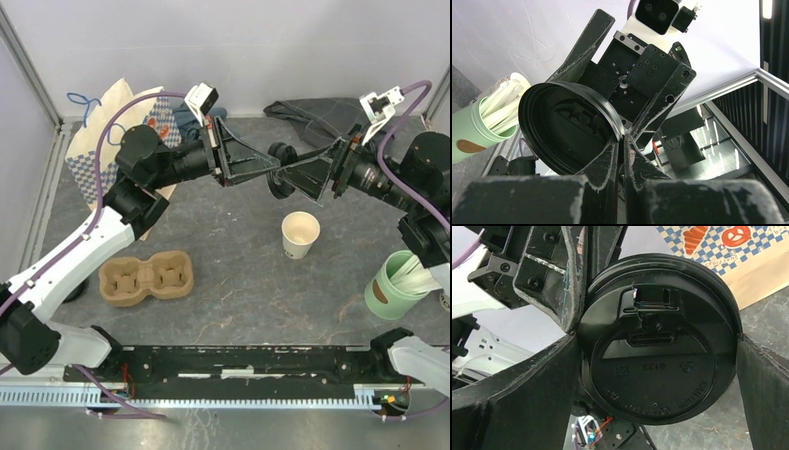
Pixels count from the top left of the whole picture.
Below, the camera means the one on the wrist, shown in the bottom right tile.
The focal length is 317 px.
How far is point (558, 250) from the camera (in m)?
0.197
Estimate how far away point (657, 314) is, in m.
0.140
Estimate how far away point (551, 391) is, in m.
0.109
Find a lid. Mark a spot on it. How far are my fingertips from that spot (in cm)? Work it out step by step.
Where the fingertips would meet: at (657, 340), depth: about 15.0 cm
Lid: at (659, 348), depth: about 14.5 cm
Forward = object depth - fingertip depth = 14.5 - 15.0 = -0.5 cm
Right of the fingertips: about 0.1 cm
Down from the fingertips: about 0.3 cm
Distance = sqrt(forward^2 + right^2 + down^2) = sqrt((-0.5)^2 + 0.1^2 + 0.3^2) = 0.6 cm
